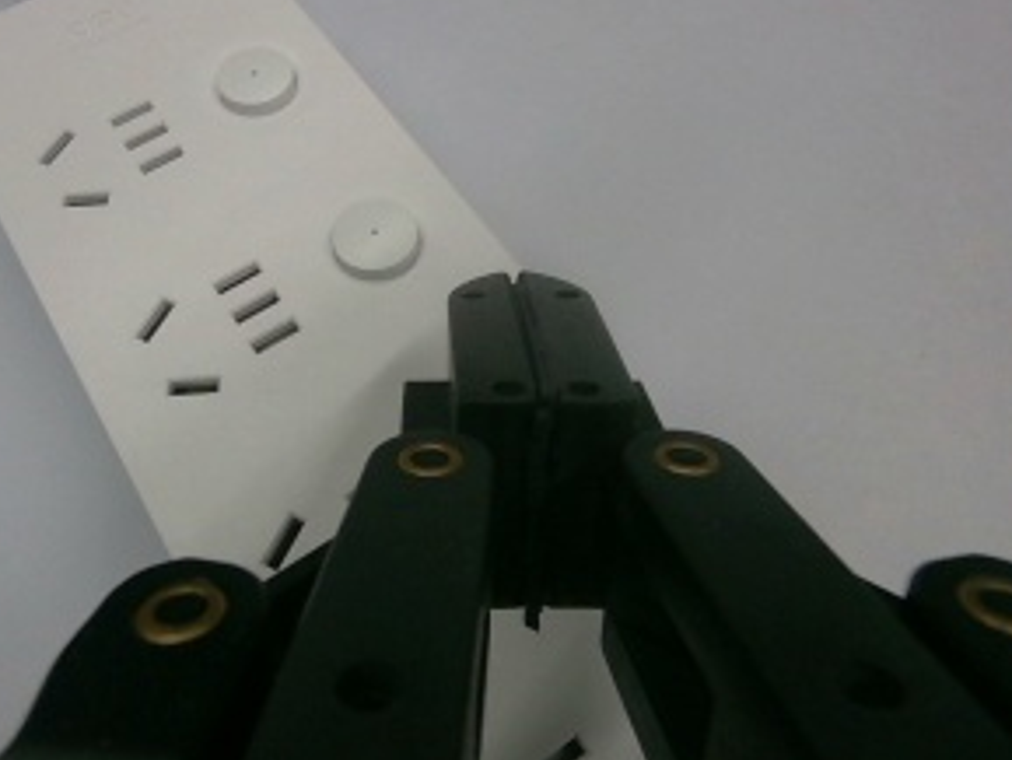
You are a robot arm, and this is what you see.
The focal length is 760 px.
Robot gripper fingers open to 0.03 m: is the round button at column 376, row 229 too wide to fit between them?
Answer:
Nope.
What should the robot do to move the power strip at column 246, row 236 to where the round button at column 376, row 229 is? Give the distances along the camera's left/right, up/down and forward/back.
Answer:
0.02 m to the right, 0.00 m up and 0.00 m back.
